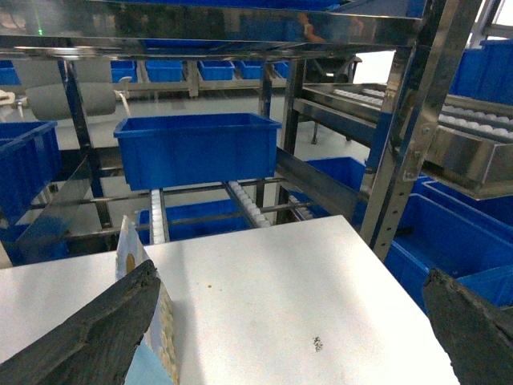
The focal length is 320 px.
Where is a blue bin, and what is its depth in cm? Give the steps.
Location: (168, 151)
Edge pixels: (121, 154), (275, 145)
Apparent size = sqrt((275 - 121)^2 + (154 - 145)^2) = 154 px
Real size ≈ 43.5 cm
Distance = focal length * real size / apparent size = 320 * 43.5 / 154 = 90.4 cm
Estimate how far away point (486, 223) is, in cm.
110.7
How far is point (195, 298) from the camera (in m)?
0.447
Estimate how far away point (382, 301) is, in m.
0.464
